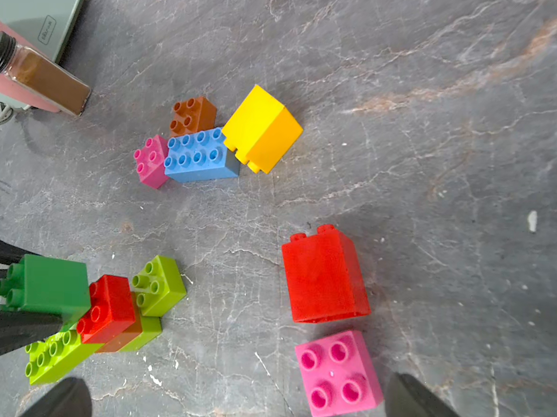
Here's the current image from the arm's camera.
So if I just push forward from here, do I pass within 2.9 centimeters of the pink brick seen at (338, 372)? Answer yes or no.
No

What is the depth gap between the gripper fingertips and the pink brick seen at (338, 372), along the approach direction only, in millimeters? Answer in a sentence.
Looking down the gripper's axis, the fingertips are behind the pink brick seen at (338, 372) by 43 millimeters.

